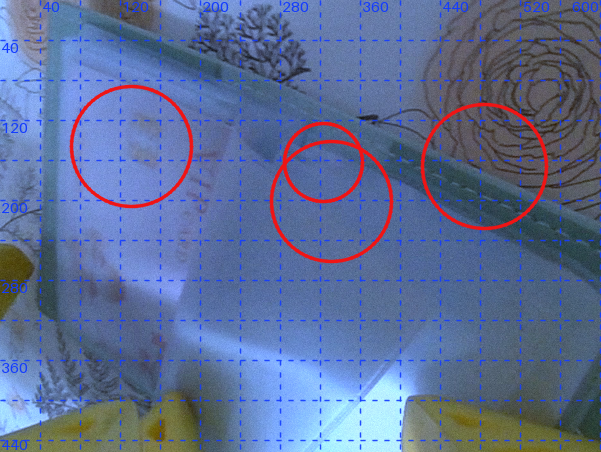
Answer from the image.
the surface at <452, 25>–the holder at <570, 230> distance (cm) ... 3.9
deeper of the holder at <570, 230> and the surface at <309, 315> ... surface at <309, 315>
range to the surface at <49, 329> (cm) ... 18.8
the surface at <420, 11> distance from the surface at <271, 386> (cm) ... 8.3
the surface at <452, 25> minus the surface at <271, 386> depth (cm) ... -2.8
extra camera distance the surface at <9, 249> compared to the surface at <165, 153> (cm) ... 5.5
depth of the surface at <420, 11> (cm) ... 8.8
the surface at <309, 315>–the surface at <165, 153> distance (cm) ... 5.0
